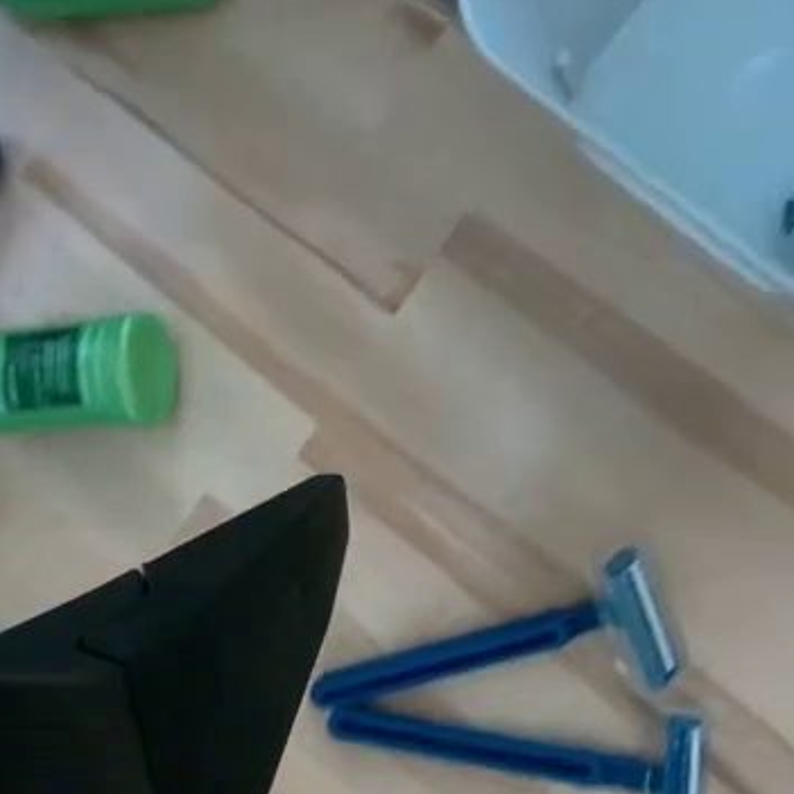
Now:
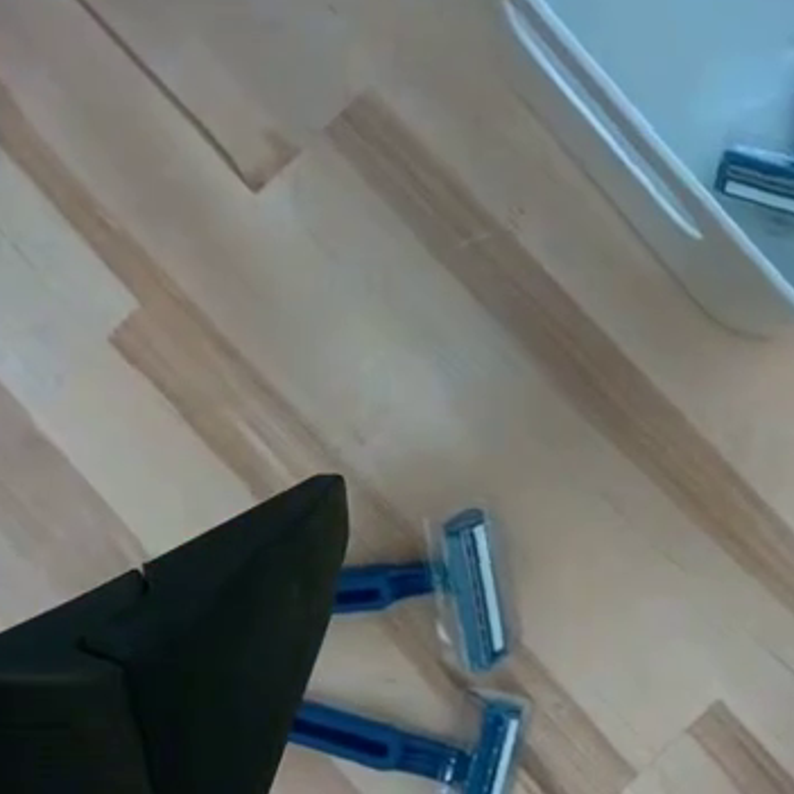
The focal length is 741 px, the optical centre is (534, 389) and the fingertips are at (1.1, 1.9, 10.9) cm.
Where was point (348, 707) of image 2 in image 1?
[549, 738]
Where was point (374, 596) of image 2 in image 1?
[552, 637]
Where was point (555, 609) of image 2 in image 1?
[715, 626]
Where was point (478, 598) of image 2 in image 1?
[645, 627]
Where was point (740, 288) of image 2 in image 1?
out of view
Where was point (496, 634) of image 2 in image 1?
[666, 657]
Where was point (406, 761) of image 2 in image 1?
[608, 777]
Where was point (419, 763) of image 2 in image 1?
[620, 777]
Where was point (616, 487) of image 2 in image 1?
[750, 510]
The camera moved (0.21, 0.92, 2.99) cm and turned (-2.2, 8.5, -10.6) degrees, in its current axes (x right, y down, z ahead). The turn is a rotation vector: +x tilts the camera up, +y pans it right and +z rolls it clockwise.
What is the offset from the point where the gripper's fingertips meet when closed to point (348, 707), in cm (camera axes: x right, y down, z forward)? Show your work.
Same point in image 1: (549, 738)
Lens distortion: small
Without the rotation = (549, 738) rotated by (2.2, -8.5, 10.6) degrees = (378, 695)
Shift in x = 378 - 348 = 30 px
Pixels from centre = 378 - 534 = -156 px
Depth = (focal length * move right - pixels from centre * move ahead) / shift = (741 * 0.21 - (-156) * 2.99) / 30 = (155.61 - (-466.44)) / 30 = 622.05 / 30 = 20.7 cm
Right of the camera = (x - centre x) * depth / focal length = (348 - 534) * 20.7 / 741 = -5.2 cm
Down from the camera = (y - centre y) * depth / focal length = (707 - 389) * 20.7 / 741 = 8.9 cm
Offset = (right, down, depth) - fingertips = (-5.2, 8.9, 20.7) - (1.1, 1.9, 10.9) = (-6.3, 7.0, 9.8) cm
Is that point where the fingertips would close? no
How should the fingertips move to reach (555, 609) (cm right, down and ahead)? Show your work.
Same point in image 1: (715, 626)
Lens distortion: small
Without the rotation = (715, 626) rotated by (2.2, -8.5, 10.6) degrees = (559, 609)
Shift in x = 559 - 555 = 4 px, too small to triangulate
Depth by eye ≈ 19.7 cm
Right of the camera = (x - centre x) * depth / focal length = (555 - 534) * 19.7 / 741 = 0.6 cm
Down from the camera = (y - centre y) * depth / focal length = (609 - 389) * 19.7 / 741 = 5.8 cm
Offset = (right, down, depth) - fingertips = (0.6, 5.8, 19.7) - (1.1, 1.9, 10.9) = (-0.5, 3.9, 8.8) cm
Is that point where the fingertips would close? no
